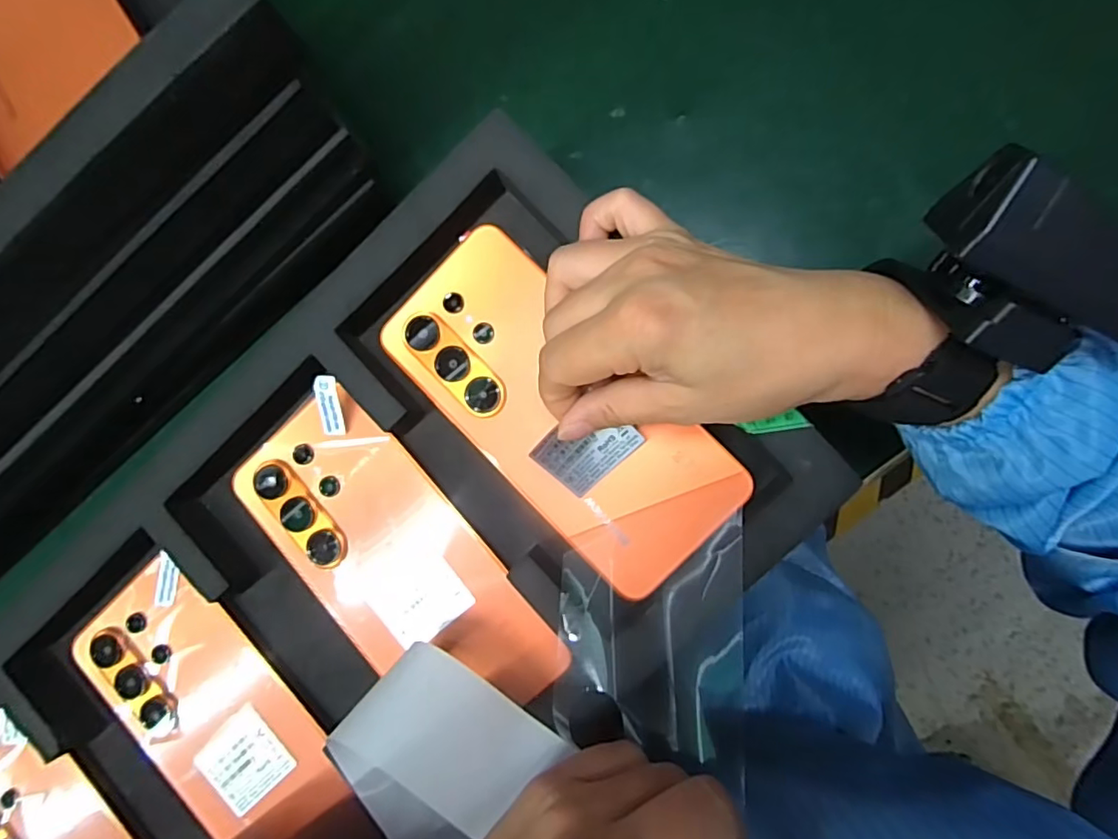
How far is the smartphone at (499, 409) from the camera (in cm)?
25.0
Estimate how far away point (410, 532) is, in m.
0.253
